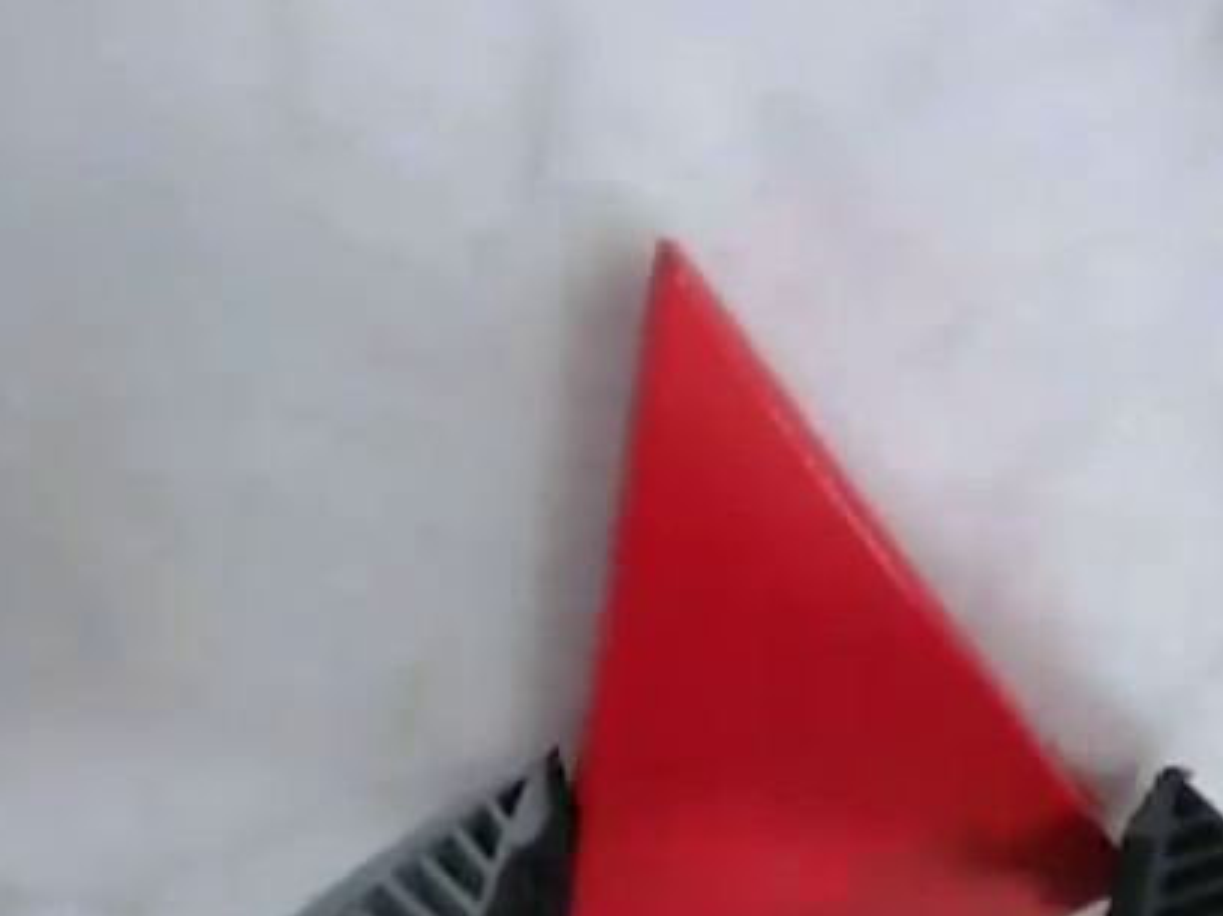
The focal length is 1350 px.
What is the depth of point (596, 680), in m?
0.11
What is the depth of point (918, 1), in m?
0.10
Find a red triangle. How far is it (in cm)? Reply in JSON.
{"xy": [824, 818], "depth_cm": 11.8}
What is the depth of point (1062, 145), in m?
0.10
